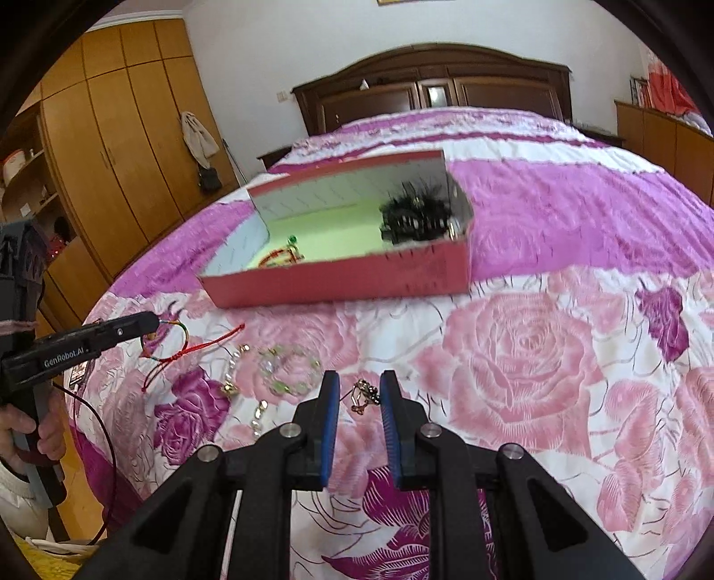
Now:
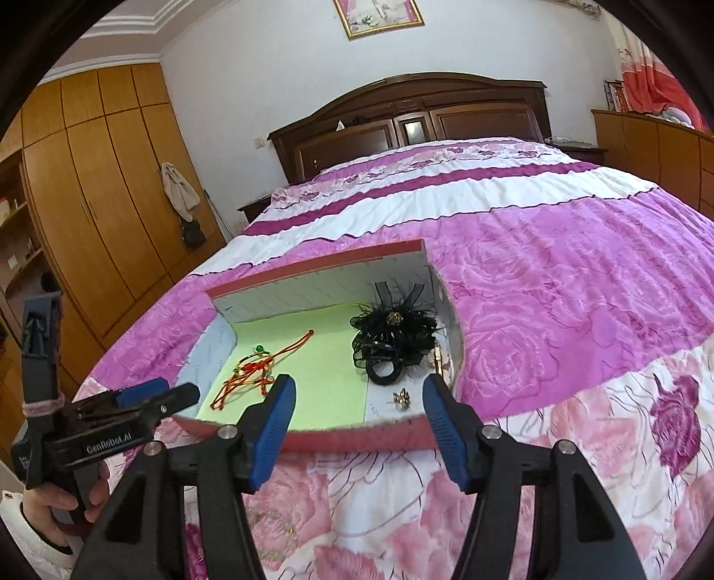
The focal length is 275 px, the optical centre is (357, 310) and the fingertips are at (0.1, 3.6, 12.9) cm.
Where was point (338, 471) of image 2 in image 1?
[366, 312]
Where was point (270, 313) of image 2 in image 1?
[306, 210]
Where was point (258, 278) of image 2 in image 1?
[300, 175]
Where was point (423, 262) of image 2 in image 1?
[442, 169]
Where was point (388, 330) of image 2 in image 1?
[412, 215]
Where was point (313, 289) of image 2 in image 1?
[347, 188]
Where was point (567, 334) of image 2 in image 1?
[560, 233]
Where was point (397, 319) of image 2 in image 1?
[420, 204]
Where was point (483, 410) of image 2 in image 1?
[491, 271]
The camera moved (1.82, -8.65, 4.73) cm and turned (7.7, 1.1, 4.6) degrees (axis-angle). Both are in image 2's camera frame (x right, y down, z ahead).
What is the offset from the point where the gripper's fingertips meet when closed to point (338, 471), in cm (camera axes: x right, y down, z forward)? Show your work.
In image 1: (366, 312)
Lens distortion: too large to triangulate
Estimated depth ≈ 17.5 cm
Right of the camera ≈ -1.3 cm
Down from the camera ≈ 11.7 cm
From the fingertips = (right, down, depth) − fingertips = (-1.3, 11.7, 17.5) − (0.1, 3.6, 12.9) = (-1.4, 8.1, 4.6) cm
Would closing now pinch that exact spot? no
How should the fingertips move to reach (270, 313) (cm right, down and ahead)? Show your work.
In image 1: (306, 210)
Lens distortion: too large to triangulate
Estimated depth ≈ 32.7 cm
Right of the camera ≈ -10.7 cm
Down from the camera ≈ 0.5 cm
From the fingertips = (right, down, depth) − fingertips = (-10.7, 0.5, 32.7) − (0.1, 3.6, 12.9) = (-10.8, -3.1, 19.8) cm
Would closing now pinch that exact spot? no
